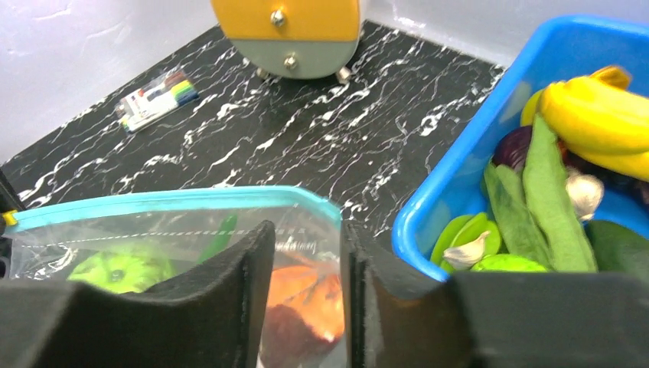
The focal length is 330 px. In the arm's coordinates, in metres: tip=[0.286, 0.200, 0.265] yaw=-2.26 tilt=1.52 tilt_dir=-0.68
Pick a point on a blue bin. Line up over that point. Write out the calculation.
Blue bin: at (578, 44)
Spot straight below the gripper: (353, 343)
Error right in the picture ≈ 0.303 m
Error up in the picture ≈ 0.295 m
Picture right, in the arm's axes = (cos(yaw), sin(yaw)) = (cos(-2.26), sin(-2.26)) = (-0.636, -0.772)
Picture up, in the arm's axes = (-sin(yaw), cos(yaw)) = (0.772, -0.636)
Move = error right · picture right + error up · picture up = 0.303 · (-0.636, -0.772) + 0.295 · (0.772, -0.636) = (0.035, -0.422) m
New position = tip + move = (0.286, 0.200) + (0.035, -0.422) = (0.321, -0.222) m
Distance to move = √(0.035² + (-0.422)²) = 0.423 m
Lined up already (within 0.02 m)? 0.423 ≥ 0.02, so no
